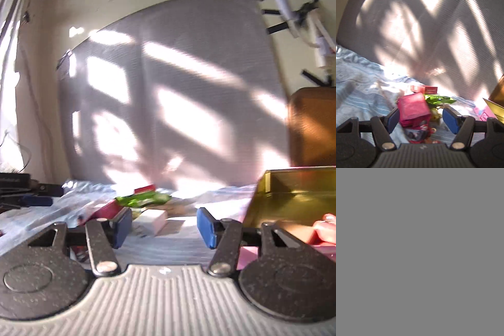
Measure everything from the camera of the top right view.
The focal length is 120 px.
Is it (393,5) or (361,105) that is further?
(393,5)

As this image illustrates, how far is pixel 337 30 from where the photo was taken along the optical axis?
38.0 cm

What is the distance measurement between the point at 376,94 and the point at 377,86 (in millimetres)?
40

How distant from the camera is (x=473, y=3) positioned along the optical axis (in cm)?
36.0

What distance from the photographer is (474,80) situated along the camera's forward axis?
506 mm

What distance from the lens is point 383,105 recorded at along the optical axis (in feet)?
0.86

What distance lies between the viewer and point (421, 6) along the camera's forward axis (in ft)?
1.22

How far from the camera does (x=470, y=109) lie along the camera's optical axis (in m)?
0.51

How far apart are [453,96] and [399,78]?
0.24m

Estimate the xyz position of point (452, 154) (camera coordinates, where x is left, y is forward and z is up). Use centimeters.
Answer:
(-1.7, 5.2, -3.7)

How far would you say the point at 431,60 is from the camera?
1.530ft

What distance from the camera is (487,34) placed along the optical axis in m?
0.42

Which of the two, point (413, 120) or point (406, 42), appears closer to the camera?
point (413, 120)

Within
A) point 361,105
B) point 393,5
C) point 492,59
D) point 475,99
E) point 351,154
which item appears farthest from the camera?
point 475,99

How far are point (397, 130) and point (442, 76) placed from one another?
1.090ft

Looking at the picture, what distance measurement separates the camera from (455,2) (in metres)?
0.36

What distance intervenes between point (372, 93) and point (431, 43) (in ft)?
0.94

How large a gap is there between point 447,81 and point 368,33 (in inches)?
15.10

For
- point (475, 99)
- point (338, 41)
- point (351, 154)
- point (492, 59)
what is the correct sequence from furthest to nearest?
1. point (475, 99)
2. point (492, 59)
3. point (338, 41)
4. point (351, 154)

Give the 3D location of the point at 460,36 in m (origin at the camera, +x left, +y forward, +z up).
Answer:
(-0.157, 0.423, 0.185)

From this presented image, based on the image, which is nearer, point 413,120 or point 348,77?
point 413,120

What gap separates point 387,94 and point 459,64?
31.4cm

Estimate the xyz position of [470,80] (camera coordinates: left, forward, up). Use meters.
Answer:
(-0.227, 0.505, 0.016)
